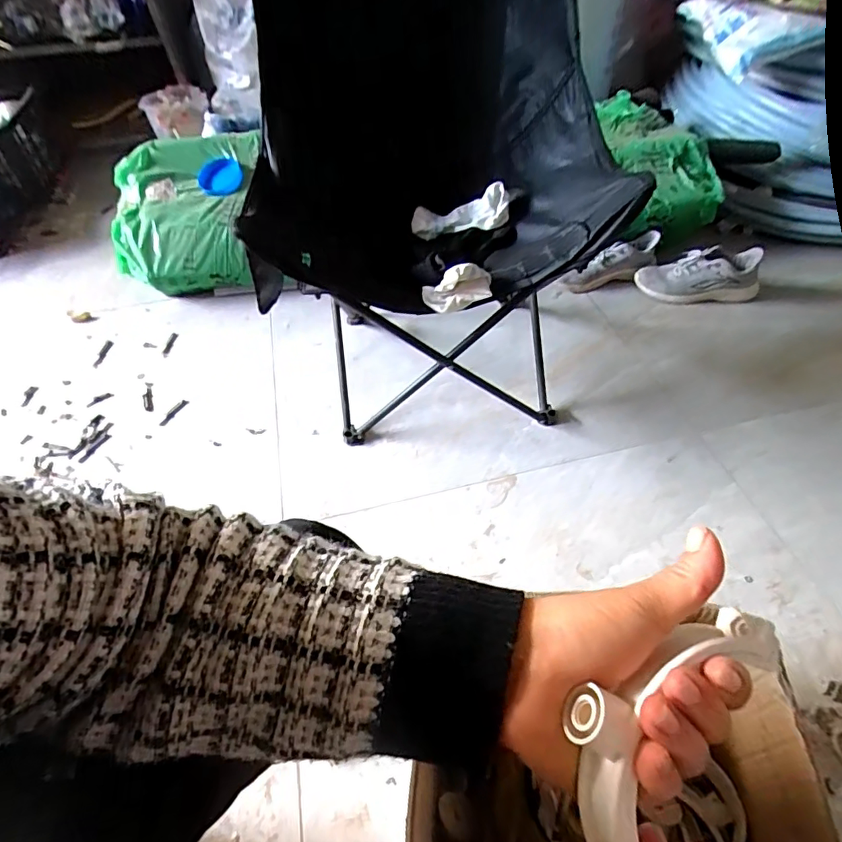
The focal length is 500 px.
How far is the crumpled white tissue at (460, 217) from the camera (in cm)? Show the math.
Opposite edges: (412, 232), (509, 201)
Physical span across the line of sight ≈ 18.1 cm
Apparent span = √((509 - 412)² + (232 - 201)²) = 102 px
Depth = focal length · physical span / apparent span = 500 · 18.1 / 102 = 88.7 cm
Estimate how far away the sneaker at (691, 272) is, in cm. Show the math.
Opposite edges: (633, 277), (758, 273)
Physical span across the line of sight ≈ 31.2 cm
Apparent span = √((758 - 633)² + (277 - 273)²) = 125 px
Depth = focal length · physical span / apparent span = 500 · 31.2 / 125 = 124.8 cm
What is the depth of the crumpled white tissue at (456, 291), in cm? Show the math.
Opposite edges: (424, 303), (489, 273)
Physical span across the line of sight ≈ 10.4 cm
Apparent span = √((489 - 424)² + (303 - 273)²) = 72 px
Depth = focal length · physical span / apparent span = 500 · 10.4 / 72 = 72.2 cm
